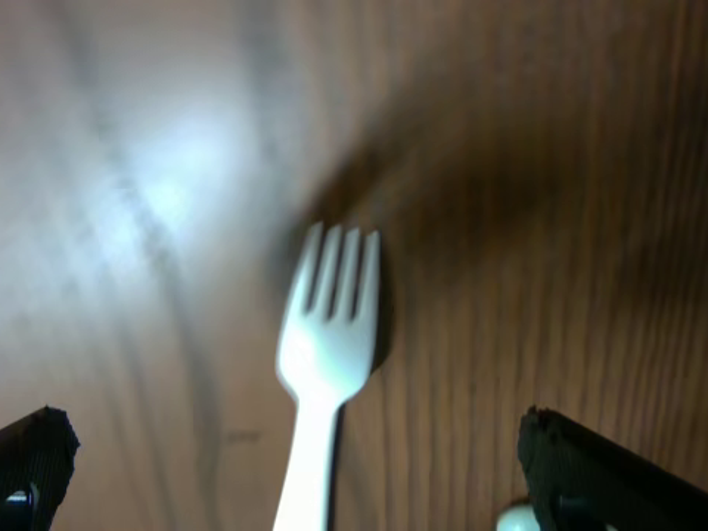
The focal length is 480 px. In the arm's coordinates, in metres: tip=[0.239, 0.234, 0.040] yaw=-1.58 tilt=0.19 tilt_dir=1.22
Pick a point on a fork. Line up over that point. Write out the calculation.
Fork: at (328, 329)
Spot straight below the gripper: (315, 330)
Error right in the image ≈ 0.004 m
Error up in the image ≈ 0.000 m
Image right, in the arm's axes = (cos(yaw), sin(yaw)) = (cos(-1.58), sin(-1.58)) = (-0.009, -1.000)
Image up, in the arm's axes = (-sin(yaw), cos(yaw)) = (1.000, -0.009)
Move = error right · image right + error up · image up = 0.004 · (-0.009, -1.000) + 0.000 · (1.000, -0.009) = (0.000, -0.004) m
Goal = tip + move = (0.239, 0.234) + (0.000, -0.004) = (0.239, 0.230) m
Length of the move = √(0.000² + (-0.004)²) = 0.004 m
Lined up before moving (within 0.02 m)? 0.004 < 0.02, so yes
